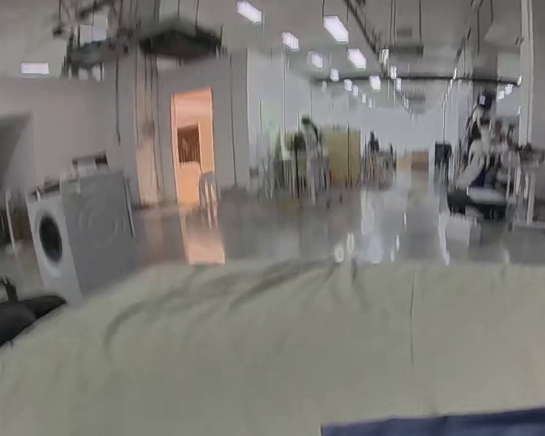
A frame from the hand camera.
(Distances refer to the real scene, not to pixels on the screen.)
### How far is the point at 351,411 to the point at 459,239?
Estimated: 2.950 meters.

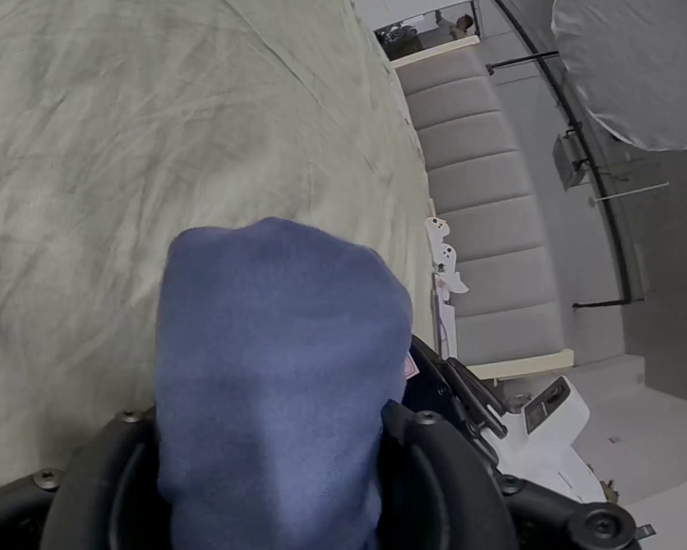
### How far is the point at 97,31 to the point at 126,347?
Estimated: 0.107 meters.

